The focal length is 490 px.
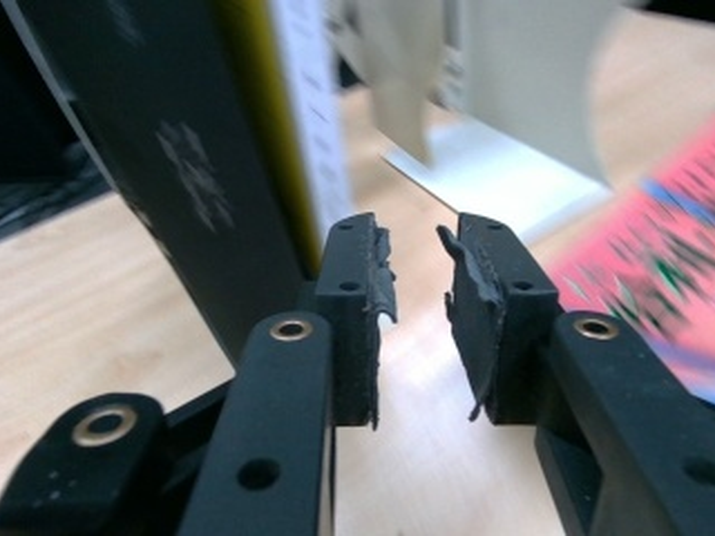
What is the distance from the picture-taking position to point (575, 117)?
0.290 meters

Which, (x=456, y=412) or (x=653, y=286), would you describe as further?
(x=456, y=412)

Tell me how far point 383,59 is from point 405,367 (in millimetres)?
191

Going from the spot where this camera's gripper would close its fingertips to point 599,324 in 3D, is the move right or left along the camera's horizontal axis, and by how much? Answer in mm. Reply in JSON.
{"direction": "right", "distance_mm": 23}

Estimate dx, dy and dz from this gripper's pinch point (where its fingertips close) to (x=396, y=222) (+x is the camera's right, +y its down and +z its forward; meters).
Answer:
(0.009, -0.031, 0.193)

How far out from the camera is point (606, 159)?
316 millimetres

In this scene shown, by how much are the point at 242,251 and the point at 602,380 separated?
126 mm

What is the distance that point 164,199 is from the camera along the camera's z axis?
14.9cm

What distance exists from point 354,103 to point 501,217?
20.3cm

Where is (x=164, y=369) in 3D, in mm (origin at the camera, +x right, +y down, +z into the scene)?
(-97, 51, 249)

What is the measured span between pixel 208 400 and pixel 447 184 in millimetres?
270

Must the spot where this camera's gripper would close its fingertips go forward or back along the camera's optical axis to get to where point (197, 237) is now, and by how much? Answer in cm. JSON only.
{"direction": "forward", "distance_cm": 4.8}

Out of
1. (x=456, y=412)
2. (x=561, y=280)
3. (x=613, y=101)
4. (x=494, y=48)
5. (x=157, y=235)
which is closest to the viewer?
(x=157, y=235)

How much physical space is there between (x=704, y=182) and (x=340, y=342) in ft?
0.645

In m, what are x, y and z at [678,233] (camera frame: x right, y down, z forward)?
(0.128, -0.014, 0.186)

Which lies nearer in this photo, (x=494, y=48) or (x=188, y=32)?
(x=188, y=32)

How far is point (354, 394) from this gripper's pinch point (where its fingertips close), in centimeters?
3.5

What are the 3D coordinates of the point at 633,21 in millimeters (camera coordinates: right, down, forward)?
(278, -248, 469)

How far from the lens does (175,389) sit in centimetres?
23.9

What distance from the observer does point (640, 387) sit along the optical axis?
0.061 metres

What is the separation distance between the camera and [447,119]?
38.2 cm

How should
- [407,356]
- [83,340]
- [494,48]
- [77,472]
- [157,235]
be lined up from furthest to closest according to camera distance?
1. [494,48]
2. [83,340]
3. [407,356]
4. [157,235]
5. [77,472]

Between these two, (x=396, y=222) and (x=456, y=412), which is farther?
(x=396, y=222)

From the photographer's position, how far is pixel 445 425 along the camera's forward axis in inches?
7.94

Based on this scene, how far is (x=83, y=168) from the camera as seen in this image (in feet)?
5.917

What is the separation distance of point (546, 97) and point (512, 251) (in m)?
0.248

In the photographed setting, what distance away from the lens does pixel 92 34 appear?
0.376 feet
